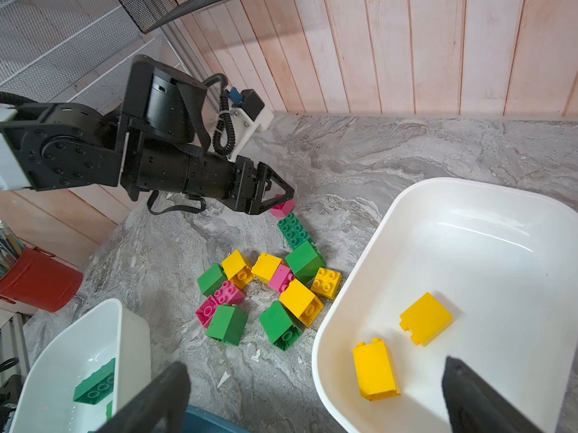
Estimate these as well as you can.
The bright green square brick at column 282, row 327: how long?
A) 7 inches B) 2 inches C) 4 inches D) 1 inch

B) 2 inches

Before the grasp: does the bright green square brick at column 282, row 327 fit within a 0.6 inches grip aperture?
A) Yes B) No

B) No

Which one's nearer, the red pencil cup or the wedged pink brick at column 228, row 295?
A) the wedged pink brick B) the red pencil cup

A) the wedged pink brick

